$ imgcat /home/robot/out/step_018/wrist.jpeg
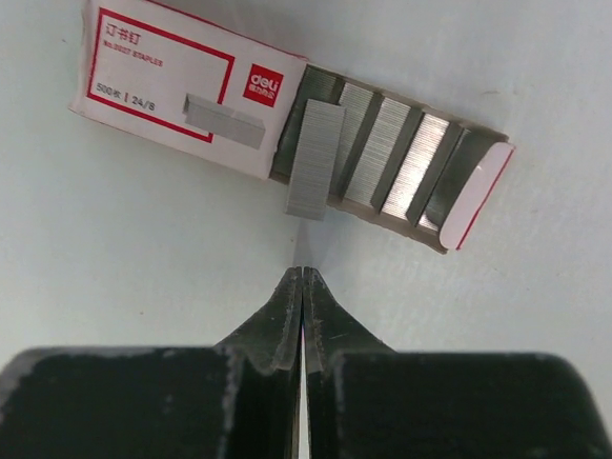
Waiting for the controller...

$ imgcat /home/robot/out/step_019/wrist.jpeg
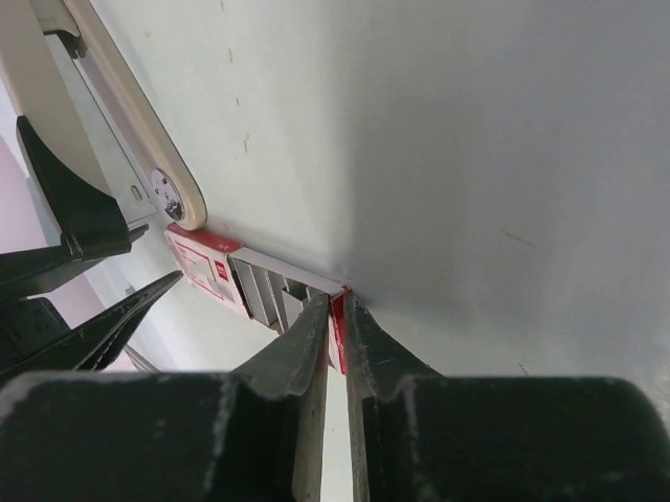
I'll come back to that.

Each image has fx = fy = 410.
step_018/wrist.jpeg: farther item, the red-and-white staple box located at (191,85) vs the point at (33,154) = point at (33,154)
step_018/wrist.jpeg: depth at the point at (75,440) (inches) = 1
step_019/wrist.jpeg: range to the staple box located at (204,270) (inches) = 8
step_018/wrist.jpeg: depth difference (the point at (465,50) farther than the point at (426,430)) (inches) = 4
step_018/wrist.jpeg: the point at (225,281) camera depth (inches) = 6
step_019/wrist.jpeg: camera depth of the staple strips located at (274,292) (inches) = 7
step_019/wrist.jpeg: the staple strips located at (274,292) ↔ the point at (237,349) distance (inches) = 5
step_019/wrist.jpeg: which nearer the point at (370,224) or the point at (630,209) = point at (630,209)
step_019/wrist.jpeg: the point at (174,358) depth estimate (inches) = 19
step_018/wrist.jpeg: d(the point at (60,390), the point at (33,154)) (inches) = 6
